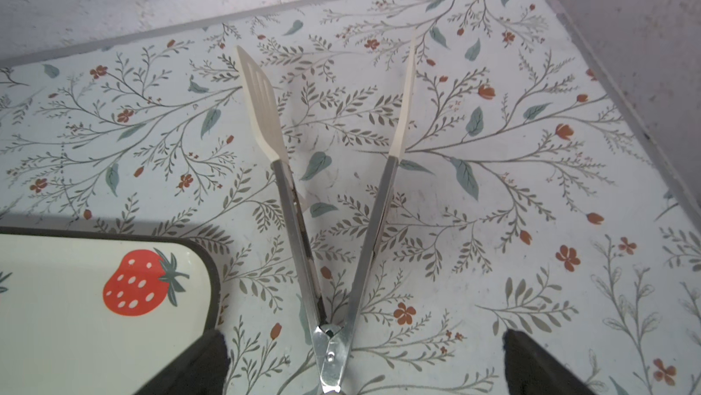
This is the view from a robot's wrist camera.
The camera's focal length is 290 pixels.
Measured only along the gripper's pointing direction, how far away from the fingertips is the strawberry tray seen at (80, 311) (inches)? 3.5 inches.
L/R offset to the strawberry tray seen at (80, 311) from the tips (inches)? 8.4 inches left.
